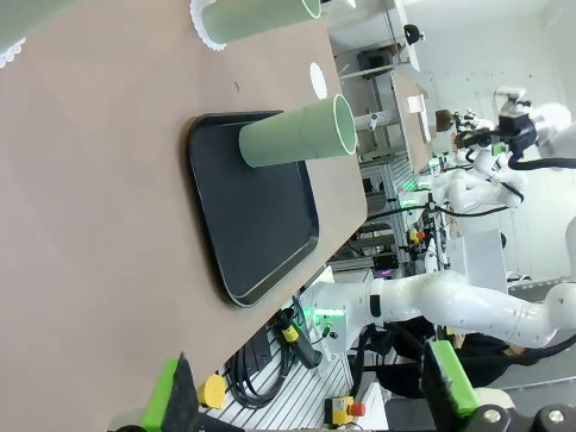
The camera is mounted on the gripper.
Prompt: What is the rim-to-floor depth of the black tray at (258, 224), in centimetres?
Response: 1.1 centimetres

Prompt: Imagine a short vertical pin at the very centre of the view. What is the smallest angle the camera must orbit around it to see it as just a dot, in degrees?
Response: 64 degrees

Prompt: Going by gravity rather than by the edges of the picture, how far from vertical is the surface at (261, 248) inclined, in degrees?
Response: 89 degrees

